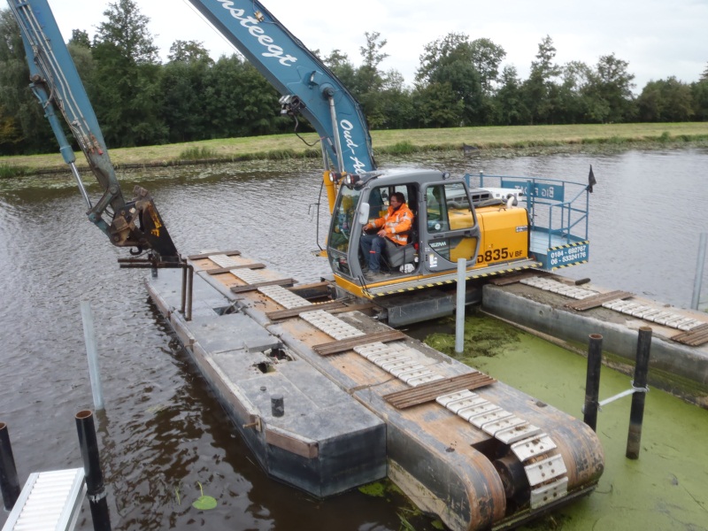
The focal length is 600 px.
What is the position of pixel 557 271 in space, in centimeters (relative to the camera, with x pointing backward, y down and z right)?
(-1331, 13, 447)

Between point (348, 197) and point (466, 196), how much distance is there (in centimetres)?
192

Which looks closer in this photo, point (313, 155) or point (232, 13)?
point (232, 13)

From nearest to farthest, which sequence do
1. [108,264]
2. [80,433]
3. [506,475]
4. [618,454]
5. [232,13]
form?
[80,433]
[506,475]
[618,454]
[232,13]
[108,264]

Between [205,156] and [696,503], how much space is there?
32785mm

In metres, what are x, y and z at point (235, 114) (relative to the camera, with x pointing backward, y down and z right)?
(-51.91, -12.96, -10.14)

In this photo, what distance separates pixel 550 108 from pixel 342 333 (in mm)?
66690

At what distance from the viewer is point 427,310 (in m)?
9.70

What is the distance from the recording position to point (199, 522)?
18.4ft

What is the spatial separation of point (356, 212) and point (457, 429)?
3.96m

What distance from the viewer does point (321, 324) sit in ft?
27.1

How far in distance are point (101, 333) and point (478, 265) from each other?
254 inches

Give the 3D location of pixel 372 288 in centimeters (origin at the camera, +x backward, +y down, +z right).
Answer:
(-887, 33, 27)

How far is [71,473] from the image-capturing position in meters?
4.38

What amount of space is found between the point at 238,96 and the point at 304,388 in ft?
161

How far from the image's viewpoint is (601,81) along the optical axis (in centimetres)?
7462

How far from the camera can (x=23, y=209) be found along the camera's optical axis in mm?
21703

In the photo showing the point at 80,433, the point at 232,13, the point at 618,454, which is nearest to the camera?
the point at 80,433

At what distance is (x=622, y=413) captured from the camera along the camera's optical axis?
7.02 meters

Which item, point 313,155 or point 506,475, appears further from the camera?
point 313,155

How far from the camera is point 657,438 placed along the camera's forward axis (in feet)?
21.3

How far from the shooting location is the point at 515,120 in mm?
66812
